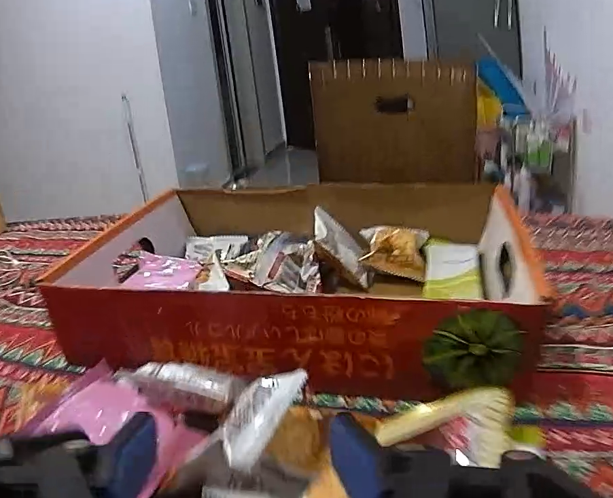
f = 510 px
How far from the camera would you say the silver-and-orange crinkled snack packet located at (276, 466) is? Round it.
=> 22 cm
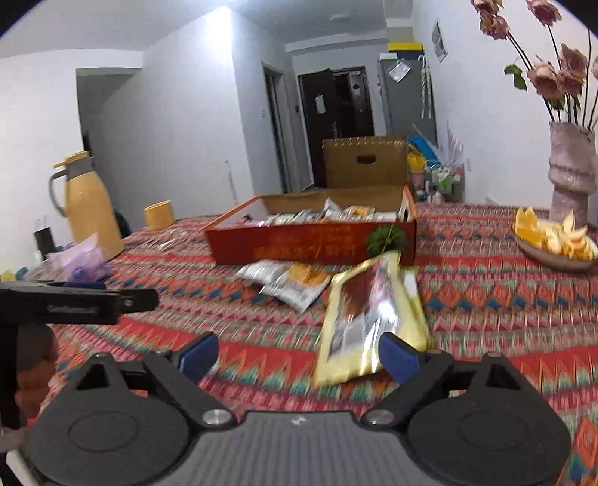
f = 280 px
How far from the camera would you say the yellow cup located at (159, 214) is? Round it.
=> 82 cm
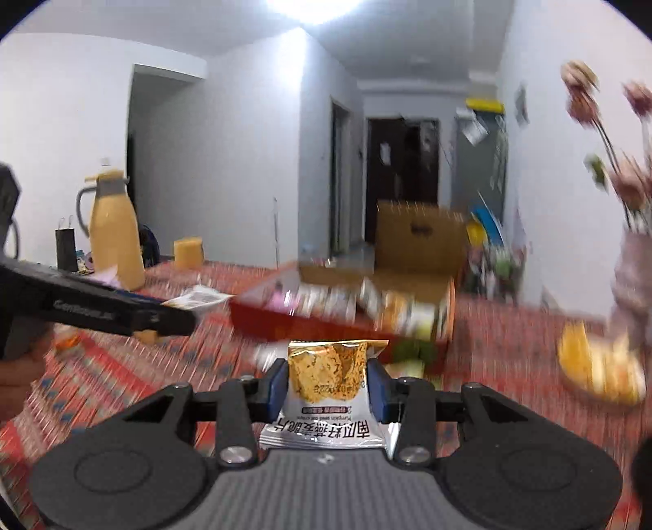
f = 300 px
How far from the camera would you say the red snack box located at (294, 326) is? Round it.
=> 42 cm
